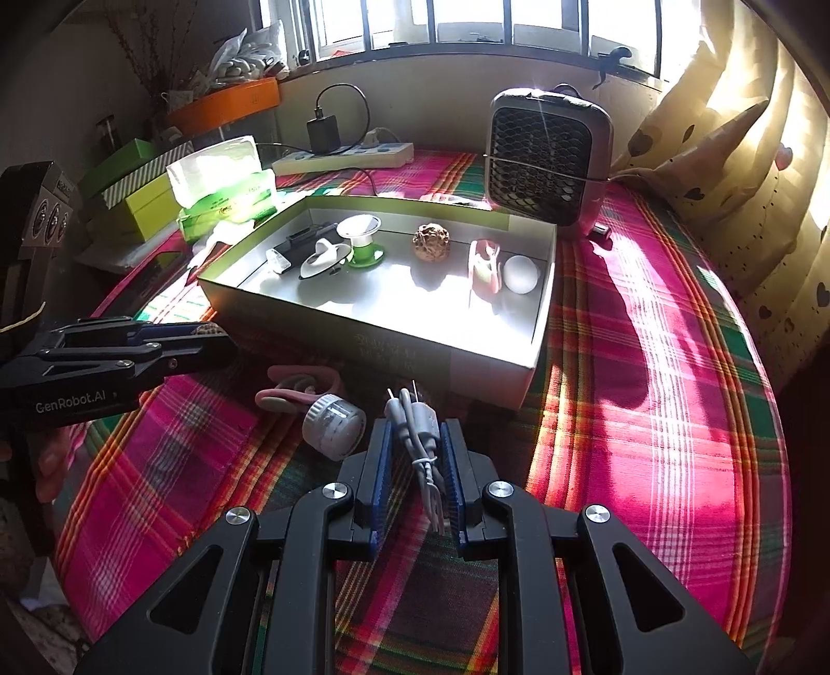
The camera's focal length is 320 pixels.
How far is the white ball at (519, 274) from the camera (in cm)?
20.8
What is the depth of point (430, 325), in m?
0.197
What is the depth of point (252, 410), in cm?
16.6
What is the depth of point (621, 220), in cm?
29.9
